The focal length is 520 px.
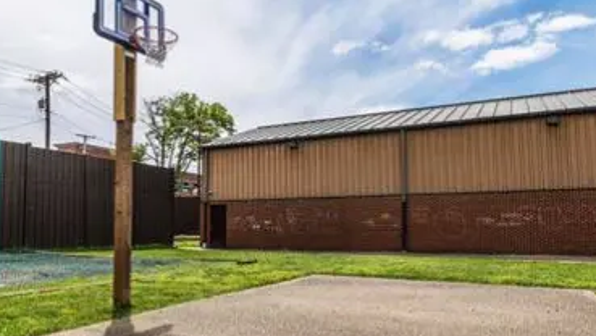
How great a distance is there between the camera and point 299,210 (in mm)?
22592

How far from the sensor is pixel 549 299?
775 cm

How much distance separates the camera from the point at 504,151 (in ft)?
62.6

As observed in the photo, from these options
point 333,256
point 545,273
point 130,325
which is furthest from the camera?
point 333,256

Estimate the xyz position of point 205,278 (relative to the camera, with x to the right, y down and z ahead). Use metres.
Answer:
(-1.76, 2.11, 9.66)

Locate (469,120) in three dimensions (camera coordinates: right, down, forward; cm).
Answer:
(625, -172, 1960)

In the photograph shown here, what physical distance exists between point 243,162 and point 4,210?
404 inches

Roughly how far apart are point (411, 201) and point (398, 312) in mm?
14176

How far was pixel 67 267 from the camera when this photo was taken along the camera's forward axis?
12180 millimetres

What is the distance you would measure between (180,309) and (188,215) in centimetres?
2653

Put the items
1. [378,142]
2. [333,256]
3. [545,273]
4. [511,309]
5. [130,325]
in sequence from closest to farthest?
[130,325] < [511,309] < [545,273] < [333,256] < [378,142]

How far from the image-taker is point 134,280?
9.25m

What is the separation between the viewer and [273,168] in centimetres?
2343

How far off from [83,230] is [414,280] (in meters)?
15.9

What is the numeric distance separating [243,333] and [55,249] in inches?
674

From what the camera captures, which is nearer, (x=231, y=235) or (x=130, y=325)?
(x=130, y=325)

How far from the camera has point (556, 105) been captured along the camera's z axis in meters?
19.3

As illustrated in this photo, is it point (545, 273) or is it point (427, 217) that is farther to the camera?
point (427, 217)

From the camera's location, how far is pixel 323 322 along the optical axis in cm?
590

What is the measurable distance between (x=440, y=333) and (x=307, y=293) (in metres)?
3.12

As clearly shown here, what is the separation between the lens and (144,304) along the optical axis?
6604 millimetres

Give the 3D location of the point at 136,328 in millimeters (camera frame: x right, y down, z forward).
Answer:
(-1707, 1696, 5303)
